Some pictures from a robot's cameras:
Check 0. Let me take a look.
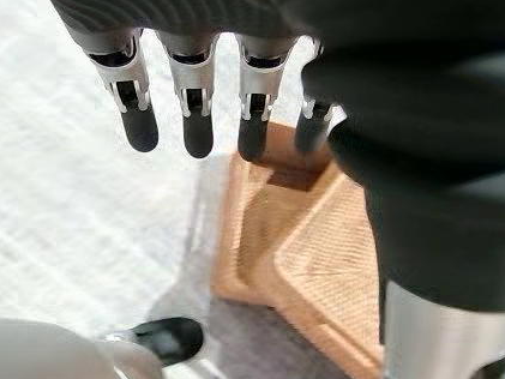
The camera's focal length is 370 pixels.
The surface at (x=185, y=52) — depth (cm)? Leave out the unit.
13.2

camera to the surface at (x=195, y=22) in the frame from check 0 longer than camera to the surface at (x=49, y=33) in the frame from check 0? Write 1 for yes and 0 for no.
0

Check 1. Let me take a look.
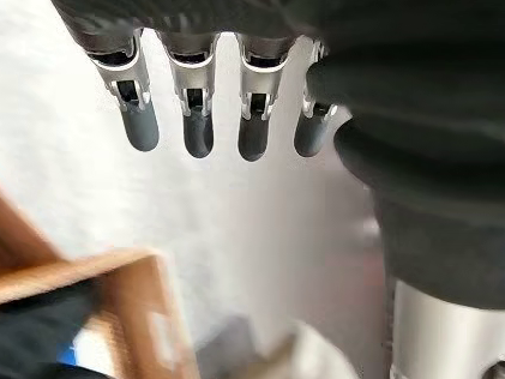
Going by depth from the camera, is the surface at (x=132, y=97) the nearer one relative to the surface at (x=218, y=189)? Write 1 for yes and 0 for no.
1

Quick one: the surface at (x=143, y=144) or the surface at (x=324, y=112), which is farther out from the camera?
surface at (x=143, y=144)

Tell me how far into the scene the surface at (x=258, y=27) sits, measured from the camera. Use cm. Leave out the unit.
8.2

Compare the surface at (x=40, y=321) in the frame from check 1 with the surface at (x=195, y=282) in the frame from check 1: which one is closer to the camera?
surface at (x=40, y=321) in the frame from check 1

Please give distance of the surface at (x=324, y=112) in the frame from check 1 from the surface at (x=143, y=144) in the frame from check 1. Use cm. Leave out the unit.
8.6

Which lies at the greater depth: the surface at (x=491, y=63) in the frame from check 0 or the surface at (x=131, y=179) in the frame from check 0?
surface at (x=131, y=179) in the frame from check 0

